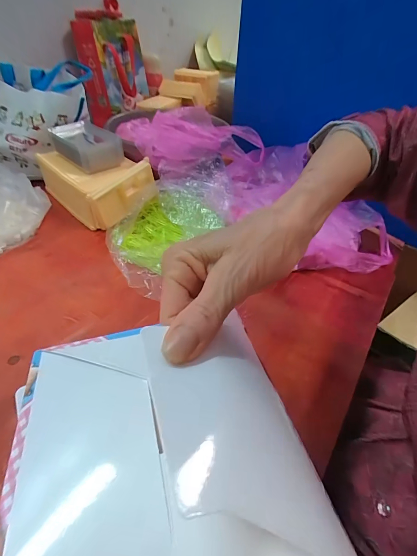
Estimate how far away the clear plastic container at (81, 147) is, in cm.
55.9
